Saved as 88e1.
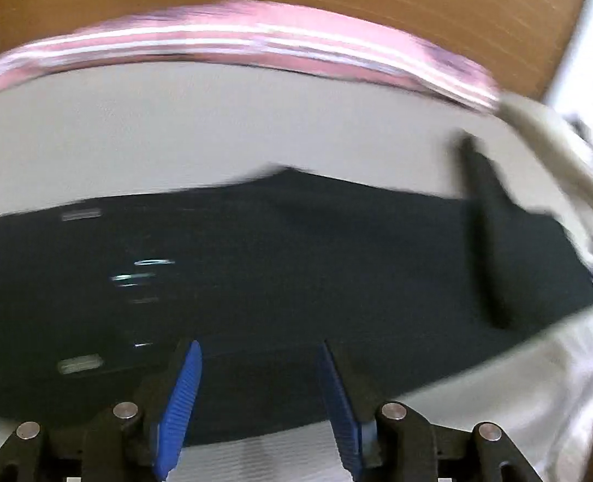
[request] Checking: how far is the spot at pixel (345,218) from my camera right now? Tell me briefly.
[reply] I'd estimate 319 mm.
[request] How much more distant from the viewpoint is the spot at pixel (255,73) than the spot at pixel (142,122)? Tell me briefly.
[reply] 120 mm, approximately.
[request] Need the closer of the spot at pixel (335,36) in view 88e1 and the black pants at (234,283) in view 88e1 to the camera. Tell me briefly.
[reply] I'd say the black pants at (234,283) in view 88e1.
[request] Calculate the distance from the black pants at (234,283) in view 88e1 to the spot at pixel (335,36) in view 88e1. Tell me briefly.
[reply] About 454 mm.
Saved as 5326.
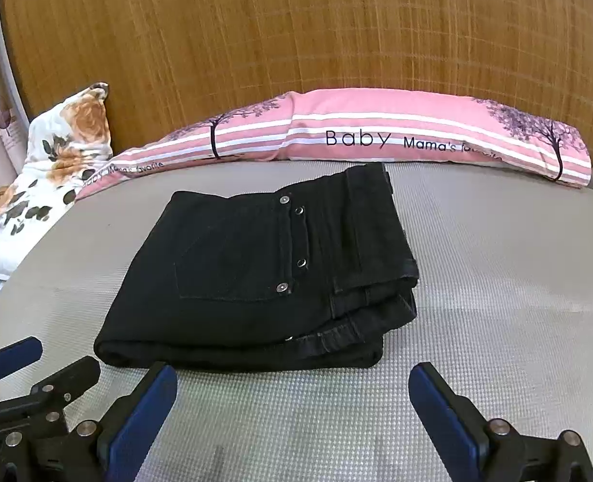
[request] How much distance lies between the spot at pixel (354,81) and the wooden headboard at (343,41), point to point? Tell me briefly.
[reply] 87 mm or so.
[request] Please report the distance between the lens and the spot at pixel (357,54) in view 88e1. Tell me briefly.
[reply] That's 500 mm.
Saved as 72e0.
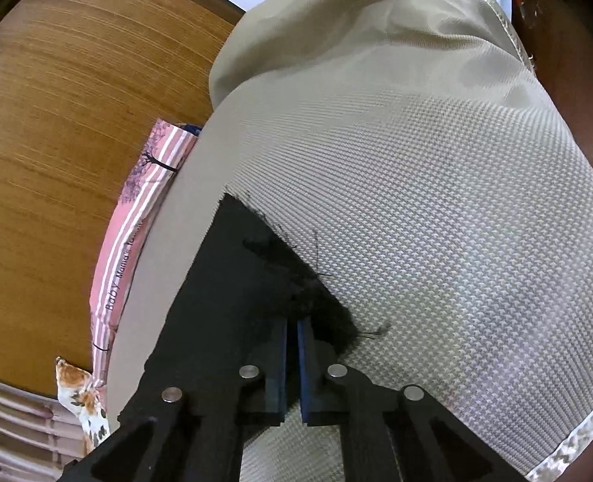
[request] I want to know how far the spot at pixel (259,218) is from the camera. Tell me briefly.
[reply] Looks like 195 mm.
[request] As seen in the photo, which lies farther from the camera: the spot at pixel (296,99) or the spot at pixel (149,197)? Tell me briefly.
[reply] The spot at pixel (149,197) is deeper.
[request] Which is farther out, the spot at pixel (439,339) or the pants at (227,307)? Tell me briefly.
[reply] The pants at (227,307) lies farther out.
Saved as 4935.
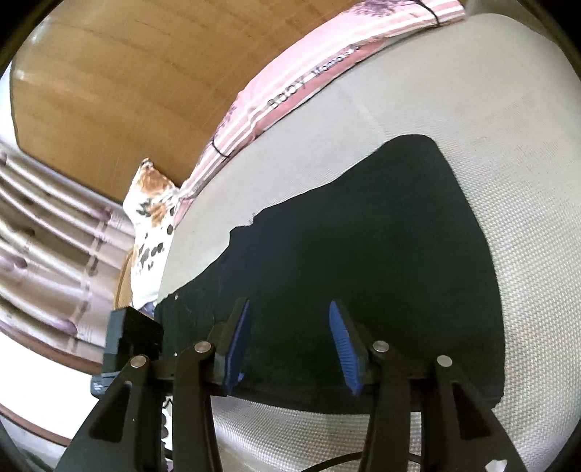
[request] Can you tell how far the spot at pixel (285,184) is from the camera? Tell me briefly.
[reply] It's 310 mm away.
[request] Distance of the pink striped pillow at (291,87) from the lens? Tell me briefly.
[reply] Around 349 mm.
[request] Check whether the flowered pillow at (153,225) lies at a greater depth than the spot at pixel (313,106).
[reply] yep
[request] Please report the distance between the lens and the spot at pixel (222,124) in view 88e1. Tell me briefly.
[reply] Looks like 377 mm.
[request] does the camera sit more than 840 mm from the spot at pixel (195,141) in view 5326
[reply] nope
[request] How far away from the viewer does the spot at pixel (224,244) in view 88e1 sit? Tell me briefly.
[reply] Its depth is about 268 mm.
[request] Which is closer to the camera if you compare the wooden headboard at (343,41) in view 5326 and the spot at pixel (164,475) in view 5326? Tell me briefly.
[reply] The spot at pixel (164,475) in view 5326 is closest.
